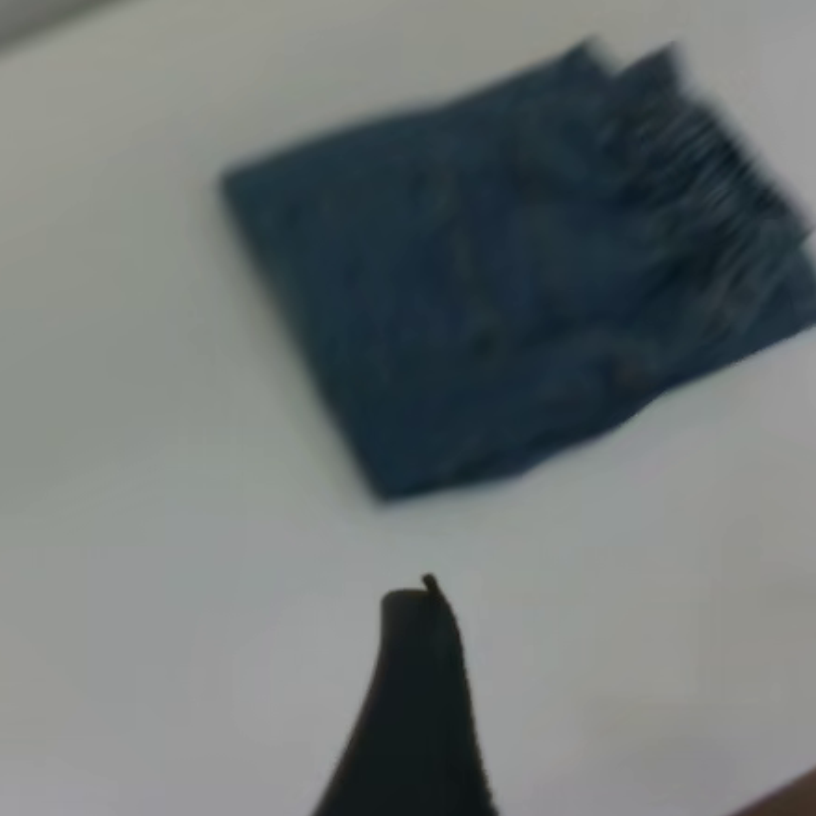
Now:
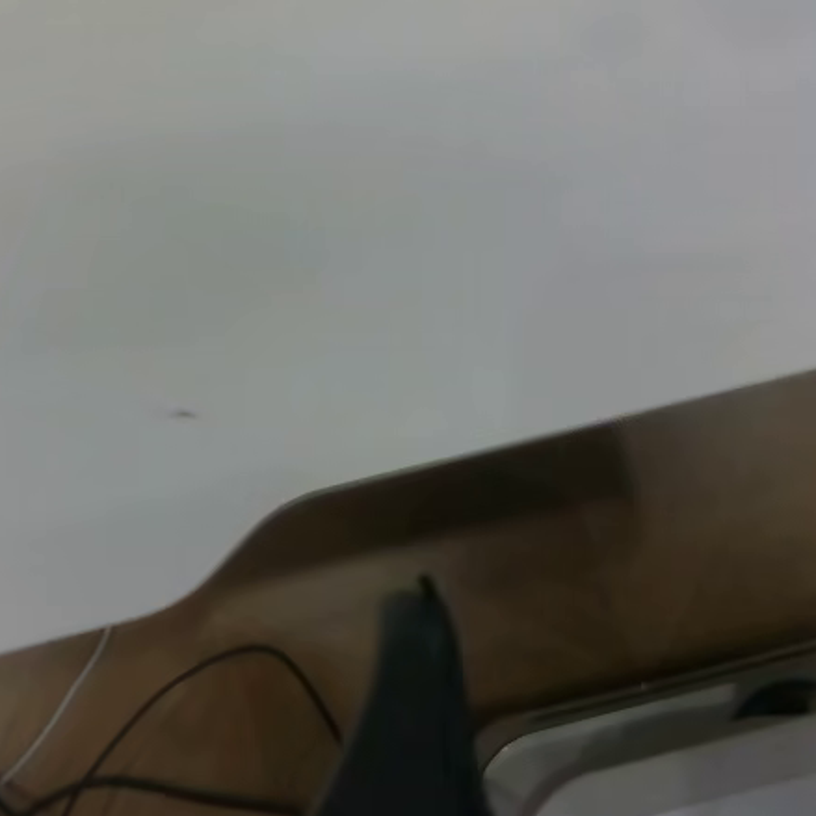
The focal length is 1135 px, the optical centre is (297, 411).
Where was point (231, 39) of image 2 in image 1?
[227, 740]
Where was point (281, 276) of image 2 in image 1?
out of view
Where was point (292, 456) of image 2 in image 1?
out of view
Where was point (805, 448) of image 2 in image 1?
out of view
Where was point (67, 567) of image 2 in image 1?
out of view
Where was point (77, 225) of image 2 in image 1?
out of view
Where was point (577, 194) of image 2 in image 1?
[502, 803]
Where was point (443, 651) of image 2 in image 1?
on the gripper
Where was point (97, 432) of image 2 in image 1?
out of view
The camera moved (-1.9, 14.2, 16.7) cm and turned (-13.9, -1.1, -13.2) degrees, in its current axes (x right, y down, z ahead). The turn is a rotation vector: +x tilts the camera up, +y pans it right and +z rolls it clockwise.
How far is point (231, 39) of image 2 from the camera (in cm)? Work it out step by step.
Same point in image 1: (227, 740)
Lens distortion: small
Corrected for the turn = (227, 740) rotated by (13.9, 1.1, 13.2) degrees = (211, 437)
Parallax in y = 437 - 39 = 398 px
Pixels from centre = 437 - 411 = 26 px
Depth = (focal length * move down - pixels from centre * move ahead) / parallax = (1135 * 14.2 - 26 * 16.7) / 398 = (16117 - 434.2) / 398 = 15682.8 / 398 = 39.4 cm
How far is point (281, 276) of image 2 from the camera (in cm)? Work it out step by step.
Same point in image 1: out of view, so can't triangulate
Depth ≈ 38.0 cm
